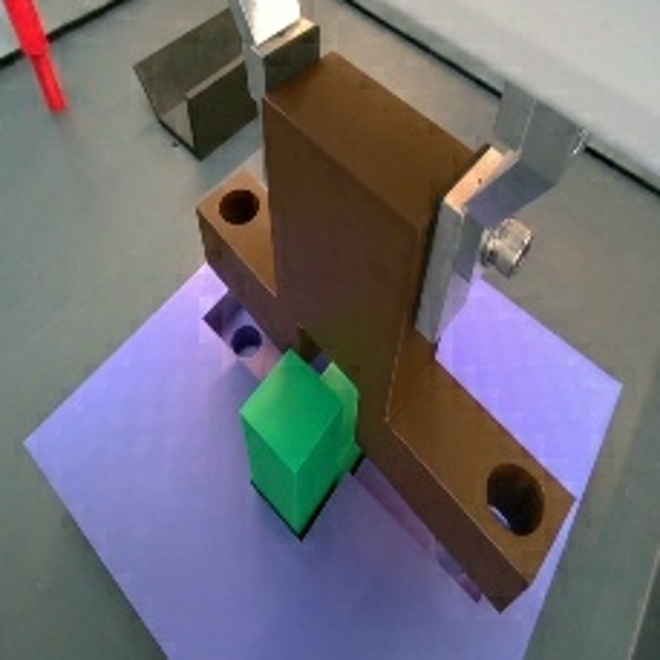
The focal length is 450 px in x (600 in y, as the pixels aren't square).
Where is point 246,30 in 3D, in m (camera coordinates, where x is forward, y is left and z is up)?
(0.135, 0.025, 0.068)

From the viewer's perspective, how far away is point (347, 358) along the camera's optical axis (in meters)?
0.173

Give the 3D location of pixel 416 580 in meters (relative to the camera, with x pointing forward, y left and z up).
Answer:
(0.207, -0.039, -0.086)

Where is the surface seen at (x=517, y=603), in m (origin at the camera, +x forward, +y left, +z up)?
(0.204, -0.085, -0.093)

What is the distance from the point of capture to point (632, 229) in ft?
1.287

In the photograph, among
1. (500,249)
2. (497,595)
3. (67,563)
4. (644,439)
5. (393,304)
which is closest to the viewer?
(500,249)

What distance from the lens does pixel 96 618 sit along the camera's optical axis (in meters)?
0.241

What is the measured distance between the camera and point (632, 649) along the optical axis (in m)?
0.246

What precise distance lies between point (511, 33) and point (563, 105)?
0.011 m

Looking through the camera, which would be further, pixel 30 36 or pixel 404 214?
pixel 30 36

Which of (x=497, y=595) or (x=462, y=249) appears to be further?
(x=497, y=595)

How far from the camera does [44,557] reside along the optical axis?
253 millimetres

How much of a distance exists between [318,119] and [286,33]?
0.026 m

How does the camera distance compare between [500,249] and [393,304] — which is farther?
[393,304]

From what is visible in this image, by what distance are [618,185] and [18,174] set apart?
54.3cm

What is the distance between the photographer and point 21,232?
0.360 m

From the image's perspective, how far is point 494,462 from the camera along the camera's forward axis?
0.167 meters

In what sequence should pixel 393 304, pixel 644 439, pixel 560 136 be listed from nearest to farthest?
1. pixel 560 136
2. pixel 393 304
3. pixel 644 439

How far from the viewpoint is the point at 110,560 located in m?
0.204

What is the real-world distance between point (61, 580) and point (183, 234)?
0.203 metres

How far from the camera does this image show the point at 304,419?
0.179 metres

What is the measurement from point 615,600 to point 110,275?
37.4 cm

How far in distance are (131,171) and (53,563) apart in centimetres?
25.2
